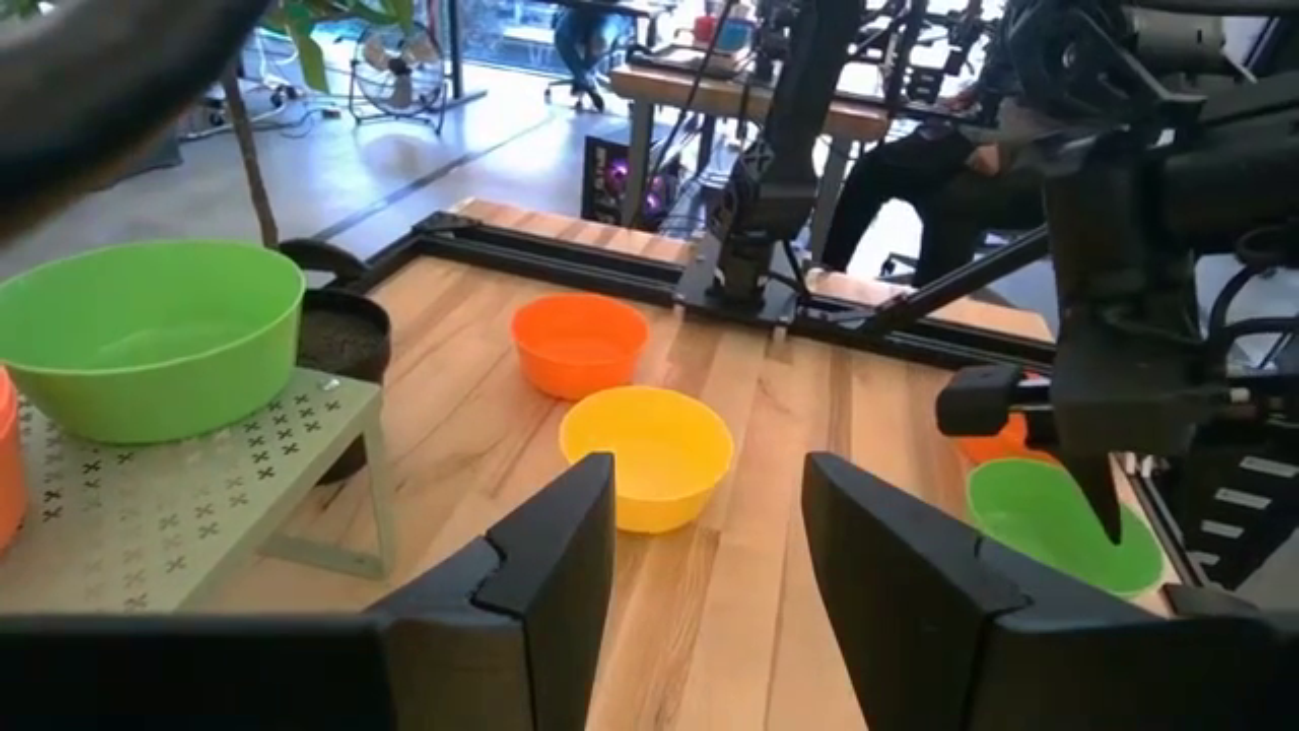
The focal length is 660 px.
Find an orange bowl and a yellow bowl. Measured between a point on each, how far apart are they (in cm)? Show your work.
Orange bowl: pixel (579, 334), depth ≈ 61.8 cm
Yellow bowl: pixel (664, 435), depth ≈ 50.4 cm
Gap across the image ≈ 11.5 cm
Depth gap = 61.8 - 50.4 = 11.4 cm
Distance = sqrt(gap across the image^2 + depth gap^2) = sqrt(11.5^2 + 11.4^2) = 16.2 cm
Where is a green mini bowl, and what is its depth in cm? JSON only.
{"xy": [1026, 500], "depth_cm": 48.4}
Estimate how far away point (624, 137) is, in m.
2.788
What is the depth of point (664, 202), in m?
2.883
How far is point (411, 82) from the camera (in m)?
4.516
